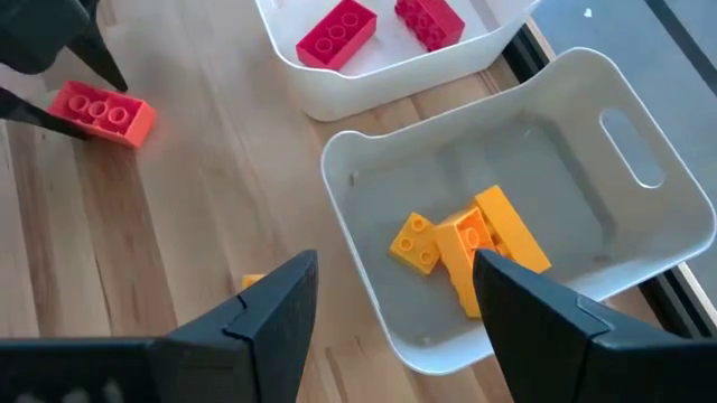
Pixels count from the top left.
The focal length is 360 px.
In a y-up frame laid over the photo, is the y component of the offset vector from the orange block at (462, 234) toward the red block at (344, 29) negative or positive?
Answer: positive
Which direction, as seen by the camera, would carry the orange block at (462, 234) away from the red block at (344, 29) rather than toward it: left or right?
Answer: right
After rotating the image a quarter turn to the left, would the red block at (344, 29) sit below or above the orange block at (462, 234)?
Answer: below
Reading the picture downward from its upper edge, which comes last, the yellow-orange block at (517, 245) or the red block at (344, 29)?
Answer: the yellow-orange block
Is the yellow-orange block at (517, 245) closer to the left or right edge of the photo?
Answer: right
